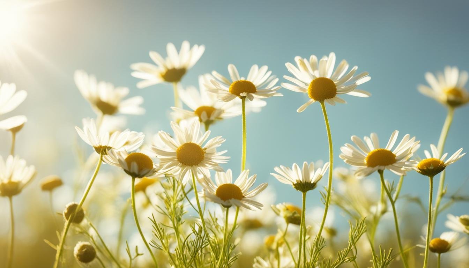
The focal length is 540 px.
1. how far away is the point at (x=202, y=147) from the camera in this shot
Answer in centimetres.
I'd say 21.3 cm.
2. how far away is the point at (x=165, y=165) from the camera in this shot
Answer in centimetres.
I'd say 20.4 cm.
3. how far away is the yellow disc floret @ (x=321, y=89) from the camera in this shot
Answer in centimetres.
I'd say 21.8 cm.
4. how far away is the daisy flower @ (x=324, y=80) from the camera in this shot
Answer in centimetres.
I'd say 22.1 cm.
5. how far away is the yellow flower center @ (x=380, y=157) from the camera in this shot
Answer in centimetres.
I'd say 20.7 cm.
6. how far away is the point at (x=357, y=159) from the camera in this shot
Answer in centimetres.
I'd say 21.0 cm.
